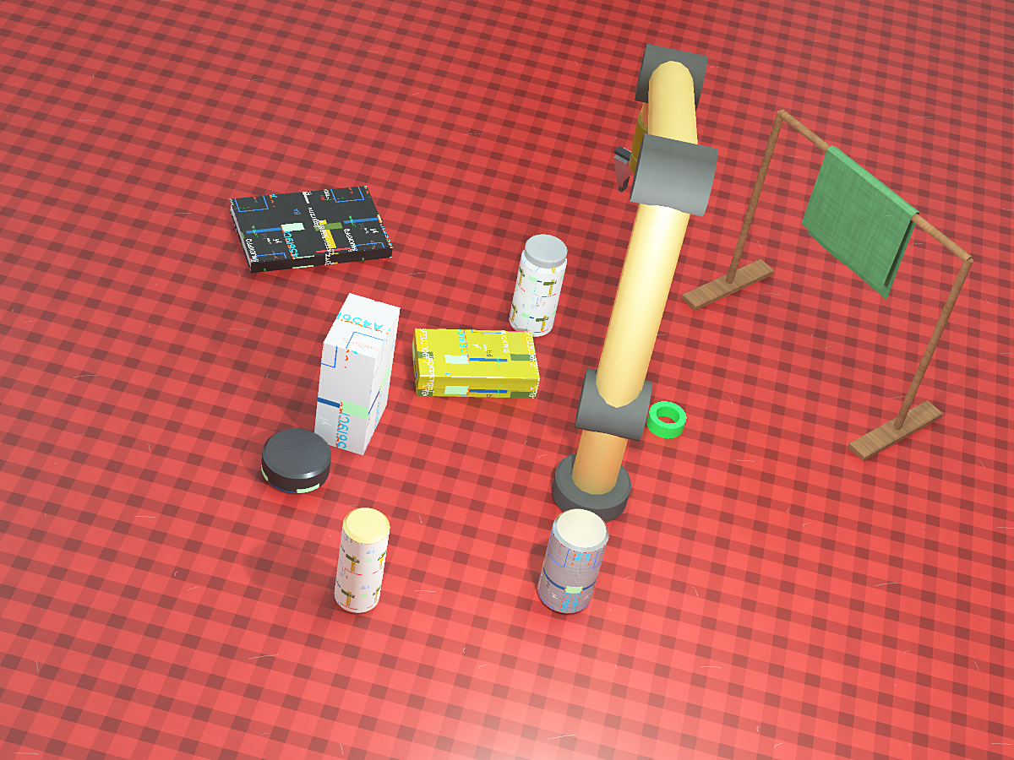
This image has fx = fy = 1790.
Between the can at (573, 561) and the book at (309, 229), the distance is 0.7 m.
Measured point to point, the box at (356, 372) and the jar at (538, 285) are 0.3 m apart.
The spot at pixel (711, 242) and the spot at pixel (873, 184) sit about 0.4 m from each other.
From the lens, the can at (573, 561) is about 2.1 m away.
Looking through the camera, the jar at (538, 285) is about 2.4 m away.
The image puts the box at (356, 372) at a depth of 2.2 m.
